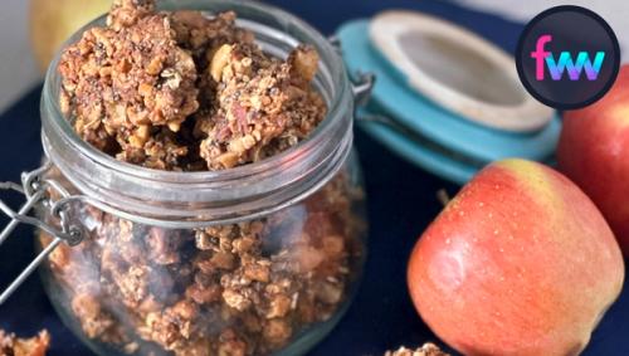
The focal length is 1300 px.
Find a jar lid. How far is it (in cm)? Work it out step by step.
Pixel: (435, 118)
Edge pixels: (342, 55), (549, 159)
Size in the image = sqrt((549 - 342)^2 + (159 - 55)^2) = 232 px
Actual size ≈ 9.5 cm
Depth = focal length * actual size / size in the image = 1300 * 9.5 / 232 = 53.2 cm
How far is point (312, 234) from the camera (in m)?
0.444
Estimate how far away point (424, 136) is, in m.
0.529
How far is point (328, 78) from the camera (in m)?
0.458
